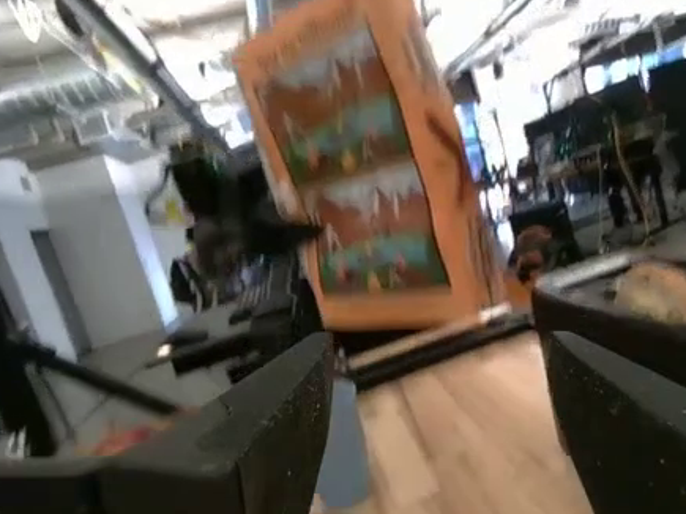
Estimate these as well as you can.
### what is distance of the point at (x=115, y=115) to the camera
4.89 m

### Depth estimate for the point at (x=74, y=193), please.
5.44 m

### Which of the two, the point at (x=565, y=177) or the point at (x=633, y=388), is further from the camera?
the point at (x=565, y=177)

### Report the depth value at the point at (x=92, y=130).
4.90 m

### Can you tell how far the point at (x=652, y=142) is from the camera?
4.30 m

